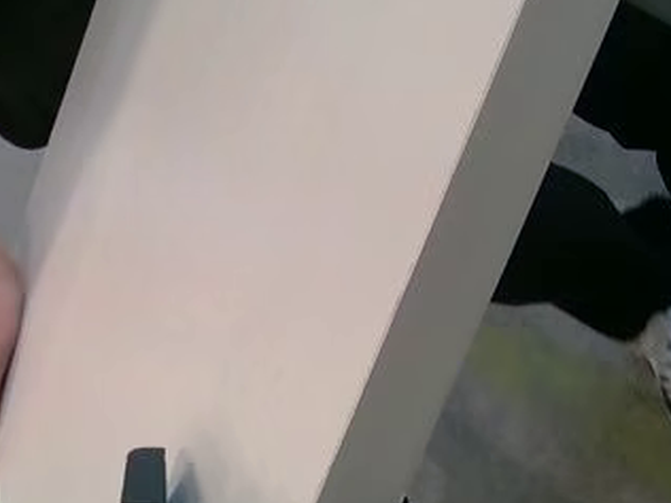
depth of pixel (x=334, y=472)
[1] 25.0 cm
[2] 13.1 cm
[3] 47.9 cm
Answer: 2
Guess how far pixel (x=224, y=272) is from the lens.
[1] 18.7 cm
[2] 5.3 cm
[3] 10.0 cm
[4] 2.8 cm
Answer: 1
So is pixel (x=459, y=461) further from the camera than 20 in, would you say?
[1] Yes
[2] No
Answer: 1
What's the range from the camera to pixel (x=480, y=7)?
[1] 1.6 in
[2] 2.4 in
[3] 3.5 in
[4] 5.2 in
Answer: 4
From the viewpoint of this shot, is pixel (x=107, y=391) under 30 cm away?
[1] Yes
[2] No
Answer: 1
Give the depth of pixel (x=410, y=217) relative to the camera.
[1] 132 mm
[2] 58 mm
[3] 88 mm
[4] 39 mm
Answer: 1
